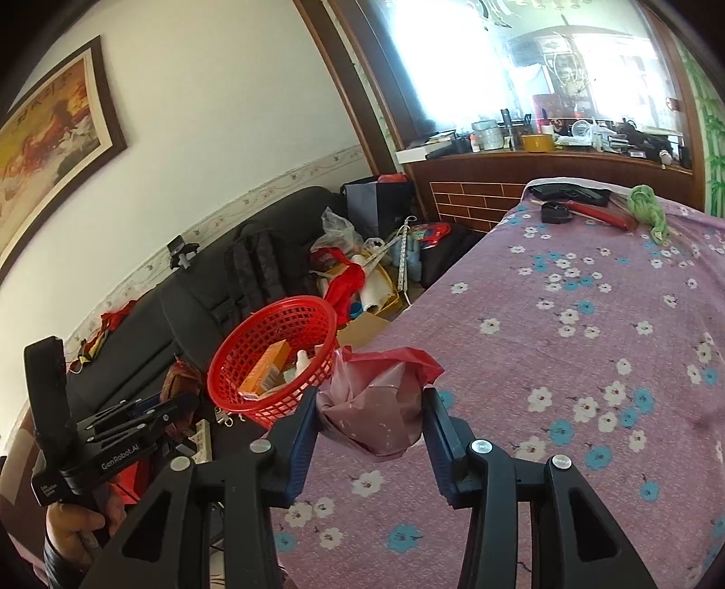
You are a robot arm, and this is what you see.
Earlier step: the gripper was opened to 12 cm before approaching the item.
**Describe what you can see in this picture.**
A black gripper holds a crumpled pink-red wrapper beside a bed with a purple flowered cover, with a red plastic basket, a black sofa and a cluttered window ledge behind it.

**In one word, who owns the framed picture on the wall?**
Unknown

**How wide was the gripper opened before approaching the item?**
12 cm

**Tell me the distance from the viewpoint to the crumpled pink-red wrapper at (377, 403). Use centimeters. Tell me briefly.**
Maybe 9.1 cm.

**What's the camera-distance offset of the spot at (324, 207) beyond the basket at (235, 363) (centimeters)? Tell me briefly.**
80.8 cm more distance.

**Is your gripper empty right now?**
No, something crumpled is held between the gripper's jaws.

